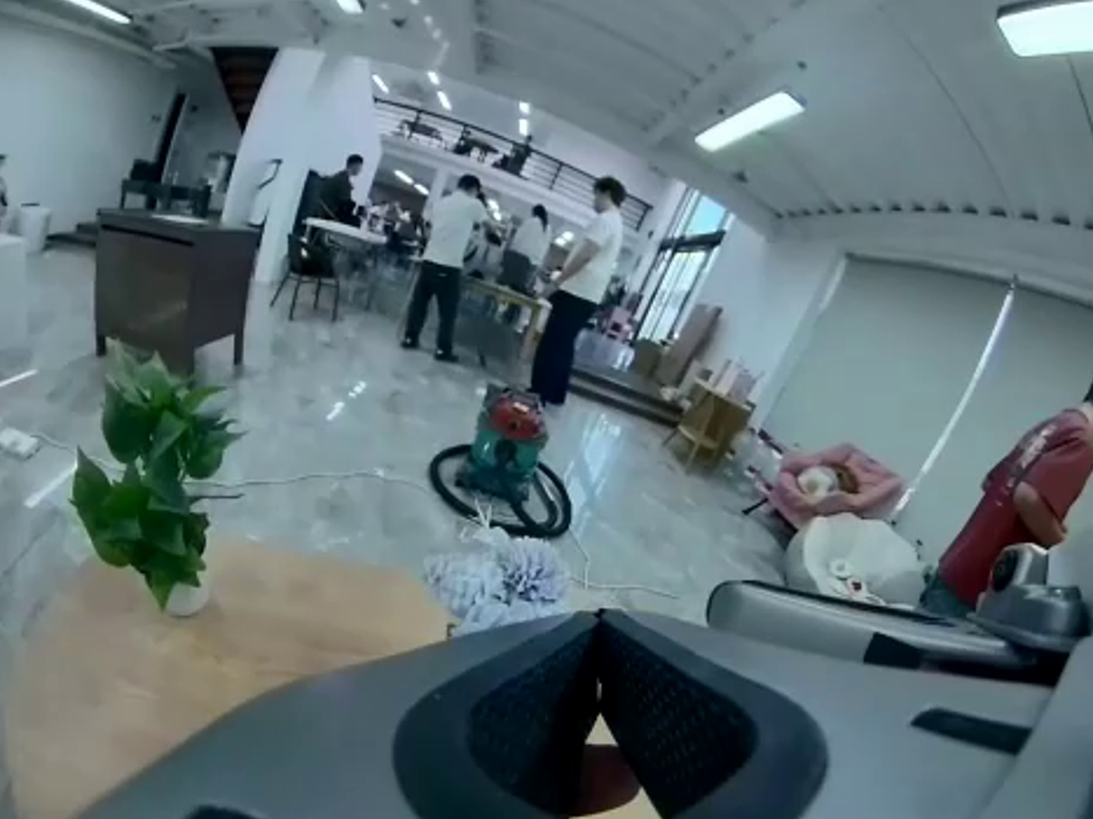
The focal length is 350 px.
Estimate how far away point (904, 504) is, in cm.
205.4
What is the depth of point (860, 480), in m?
2.150
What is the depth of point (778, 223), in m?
3.538
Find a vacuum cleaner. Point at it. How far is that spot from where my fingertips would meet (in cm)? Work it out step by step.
Where the fingertips would meet: pixel (620, 596), depth ≈ 11.0 cm
Vacuum cleaner: pixel (499, 466), depth ≈ 133.6 cm
Ahead = object depth − fingertip depth = 133.6 − 11.0 = 122.6 cm
Right of the fingertips ≈ -37.9 cm
Down from the fingertips ≈ 7.4 cm
Total distance = √(ahead² + right² + down²) = √(122.6² + (-37.9)² + 7.4²) = 128.5 cm
